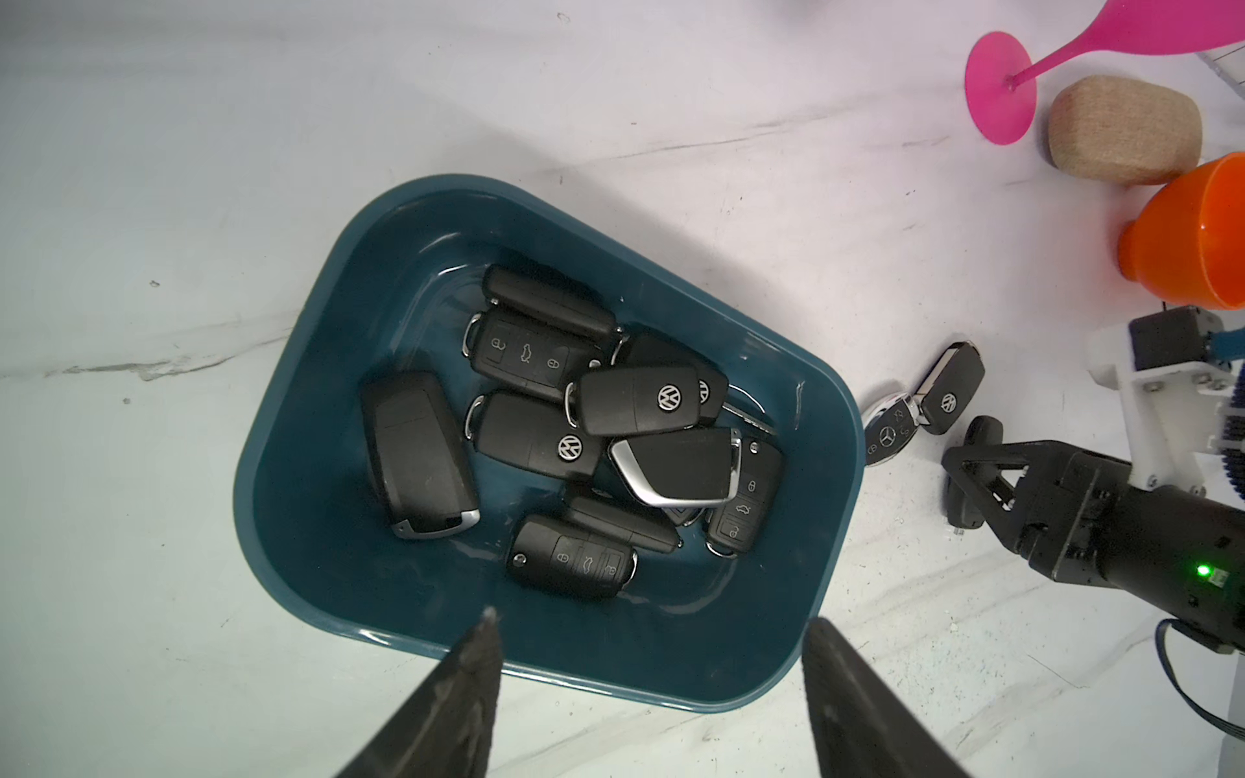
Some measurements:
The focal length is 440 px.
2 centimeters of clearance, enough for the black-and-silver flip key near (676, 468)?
no
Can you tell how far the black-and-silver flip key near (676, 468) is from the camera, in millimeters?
Approximately 224 millimeters.
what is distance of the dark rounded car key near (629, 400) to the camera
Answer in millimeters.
The camera is 212 millimeters from the dark rounded car key near (629, 400).
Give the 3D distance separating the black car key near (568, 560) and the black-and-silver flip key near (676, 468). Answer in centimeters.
Best guess: 7.0 centimeters.
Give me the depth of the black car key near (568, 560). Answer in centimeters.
It's 22.2 centimeters away.
